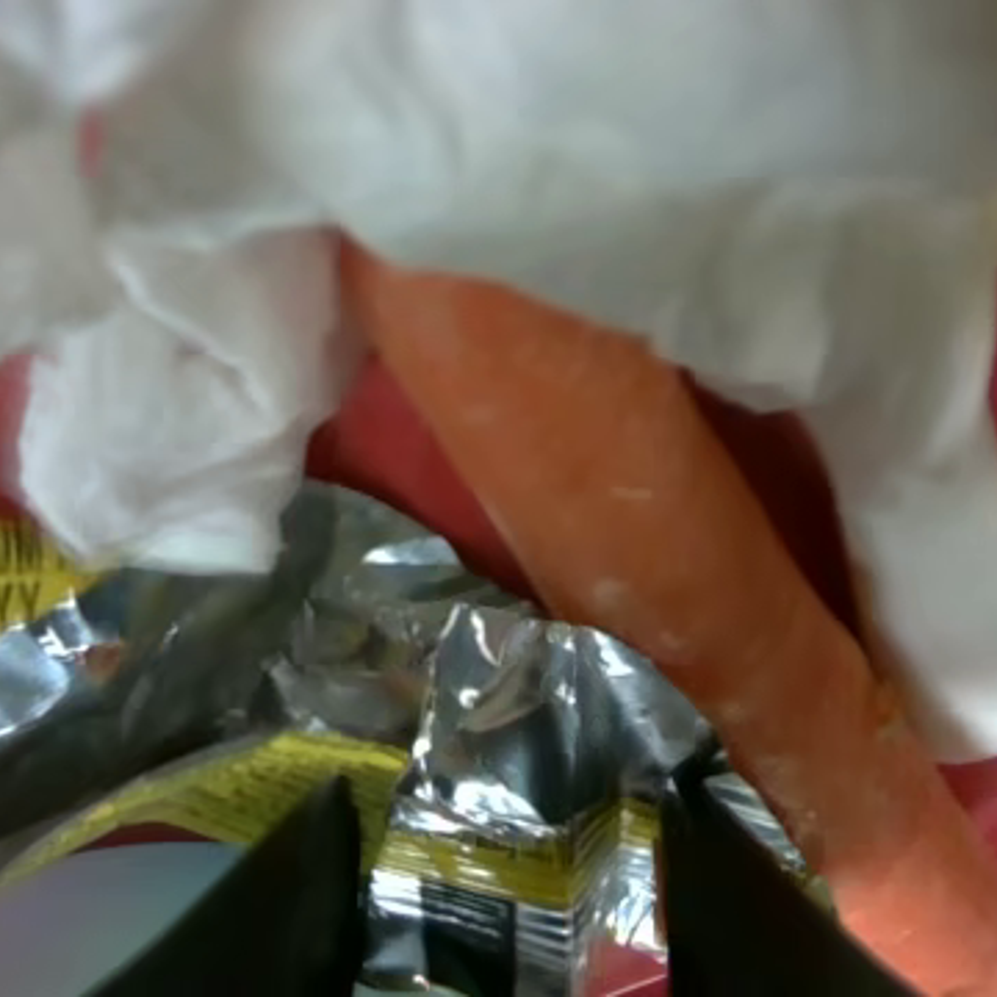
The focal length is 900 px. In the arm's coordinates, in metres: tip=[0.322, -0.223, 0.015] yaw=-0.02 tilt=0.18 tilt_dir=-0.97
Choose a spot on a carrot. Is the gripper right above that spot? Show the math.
Carrot: pixel (582, 447)
Going straight down, the gripper lands at: (509, 819)
Error right in the image ≈ 0.005 m
Error up in the image ≈ 0.045 m
Image right, in the arm's axes = (cos(yaw), sin(yaw)) = (cos(-0.02), sin(-0.02)) = (1.000, -0.020)
Image up, in the arm's axes = (-sin(yaw), cos(yaw)) = (0.020, 1.000)
Move = error right × image right + error up × image up = 0.005 × (1.000, -0.020) + 0.045 × (0.020, 1.000) = (0.006, 0.045) m
Goal = tip + move = (0.322, -0.223) + (0.006, 0.045) = (0.328, -0.178) m
Distance to move = √(0.006² + 0.045²) = 0.045 m
Lined up (within 0.02 m)? 0.045 ≥ 0.02, so no
